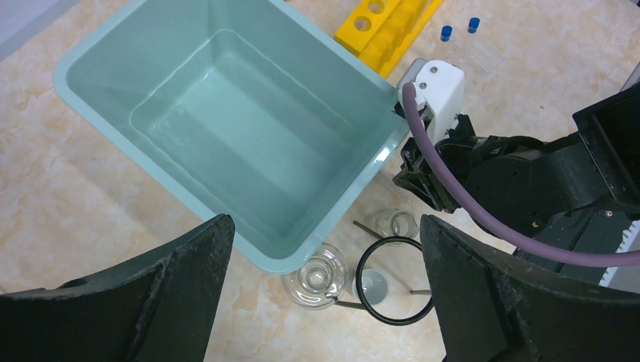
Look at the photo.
**Question:** The blue cap seen at [474, 22], the teal bin seen at [234, 101]: which is nearer to the fingertips?
**Answer:** the teal bin

